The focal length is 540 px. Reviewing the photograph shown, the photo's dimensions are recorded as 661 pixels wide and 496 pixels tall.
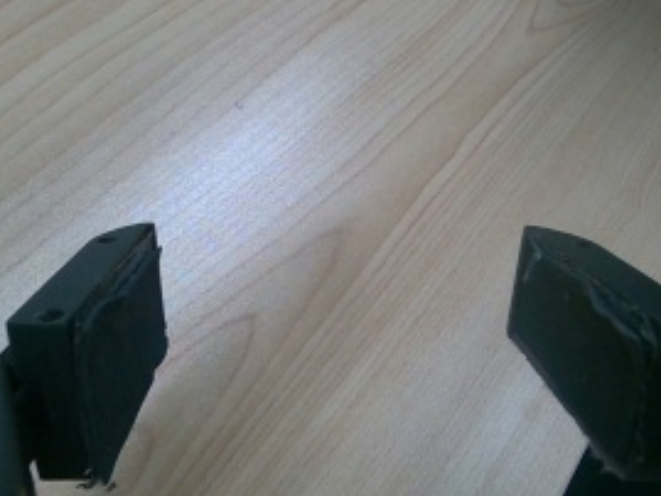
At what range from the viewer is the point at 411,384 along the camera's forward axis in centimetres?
15.5

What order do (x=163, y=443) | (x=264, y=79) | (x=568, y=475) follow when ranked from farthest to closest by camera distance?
(x=264, y=79)
(x=568, y=475)
(x=163, y=443)

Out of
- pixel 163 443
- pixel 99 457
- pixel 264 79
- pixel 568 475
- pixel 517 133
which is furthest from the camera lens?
pixel 517 133

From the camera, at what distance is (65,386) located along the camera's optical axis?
6.8 centimetres

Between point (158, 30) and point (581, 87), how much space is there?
0.561ft

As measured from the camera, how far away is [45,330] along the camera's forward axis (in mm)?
66

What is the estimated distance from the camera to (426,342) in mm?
162

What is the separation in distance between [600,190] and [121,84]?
0.581 ft

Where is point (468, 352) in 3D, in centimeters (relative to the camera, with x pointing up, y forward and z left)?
(-3.2, 16.5, -4.2)

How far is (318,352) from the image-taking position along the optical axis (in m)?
0.151

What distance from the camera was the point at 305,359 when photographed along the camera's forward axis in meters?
0.150

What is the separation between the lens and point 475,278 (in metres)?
0.177

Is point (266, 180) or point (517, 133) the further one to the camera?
point (517, 133)

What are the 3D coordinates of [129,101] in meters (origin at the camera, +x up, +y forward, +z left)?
(0.046, 0.167, 0.064)

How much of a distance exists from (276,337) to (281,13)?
4.87 inches

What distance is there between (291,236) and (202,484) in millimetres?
74

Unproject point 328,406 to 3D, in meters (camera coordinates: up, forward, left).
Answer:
(-0.044, 0.146, 0.001)

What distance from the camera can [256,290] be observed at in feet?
0.504

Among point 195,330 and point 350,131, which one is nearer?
point 195,330

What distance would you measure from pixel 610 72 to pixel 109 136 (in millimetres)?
210

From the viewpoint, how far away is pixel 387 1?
22.0cm

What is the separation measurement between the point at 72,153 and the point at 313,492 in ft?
0.387

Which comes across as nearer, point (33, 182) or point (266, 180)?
point (33, 182)
